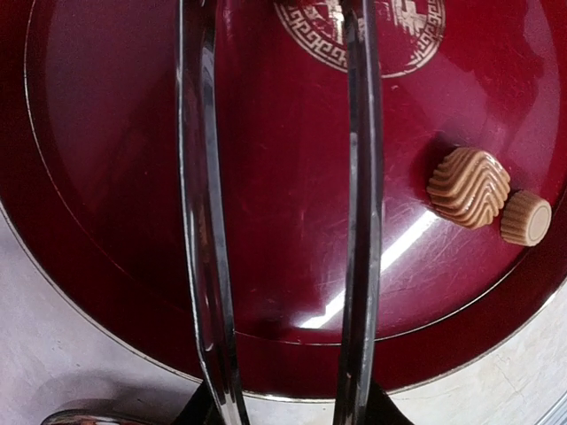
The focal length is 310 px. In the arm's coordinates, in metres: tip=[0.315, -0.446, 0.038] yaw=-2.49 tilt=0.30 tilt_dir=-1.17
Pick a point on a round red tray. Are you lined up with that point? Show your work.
Round red tray: pixel (475, 77)
Where the gripper would land: (282, 331)
Error right in the image: about 0.082 m
Error up in the image: about 0.102 m
Image right, in the arm's axes = (cos(yaw), sin(yaw)) = (cos(-2.49), sin(-2.49)) = (-0.795, -0.606)
Image up, in the arm's axes = (-sin(yaw), cos(yaw)) = (0.606, -0.795)
Move = error right * image right + error up * image up = 0.082 * (-0.795, -0.606) + 0.102 * (0.606, -0.795) = (-0.003, -0.131) m
Target = tip + move = (0.315, -0.446) + (-0.003, -0.131) = (0.312, -0.577) m
Length of the move = sqrt((-0.003)^2 + (-0.131)^2) = 0.131 m
Lined up (within 0.02 m)? 0.131 >= 0.02, so no
